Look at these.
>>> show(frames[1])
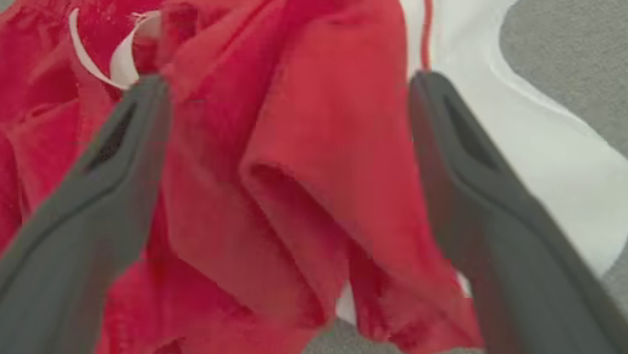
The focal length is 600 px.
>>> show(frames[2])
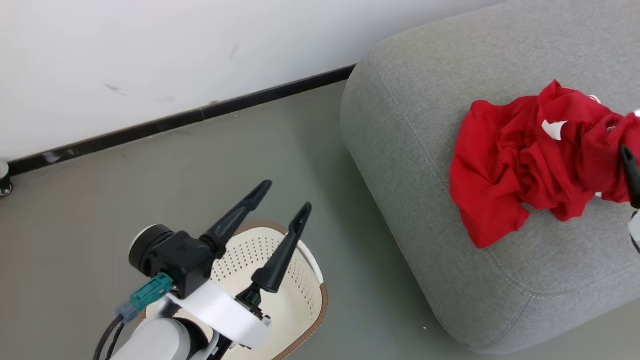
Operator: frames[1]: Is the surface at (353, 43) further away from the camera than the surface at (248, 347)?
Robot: no
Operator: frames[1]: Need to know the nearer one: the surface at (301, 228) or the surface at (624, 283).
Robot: the surface at (301, 228)
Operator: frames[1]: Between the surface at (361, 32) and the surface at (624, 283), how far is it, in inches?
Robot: 7.8 inches
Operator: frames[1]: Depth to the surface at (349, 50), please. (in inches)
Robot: 5.8 inches
